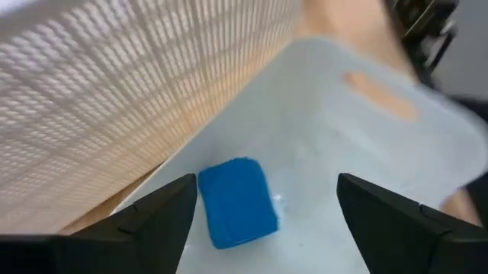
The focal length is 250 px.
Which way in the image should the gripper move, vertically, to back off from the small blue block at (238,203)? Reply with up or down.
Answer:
up
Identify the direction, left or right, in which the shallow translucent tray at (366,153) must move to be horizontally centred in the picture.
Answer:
left
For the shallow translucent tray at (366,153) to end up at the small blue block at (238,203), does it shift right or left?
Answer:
left
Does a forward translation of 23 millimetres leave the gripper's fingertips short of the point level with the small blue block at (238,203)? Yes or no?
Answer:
yes
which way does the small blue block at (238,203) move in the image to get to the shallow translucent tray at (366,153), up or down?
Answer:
up
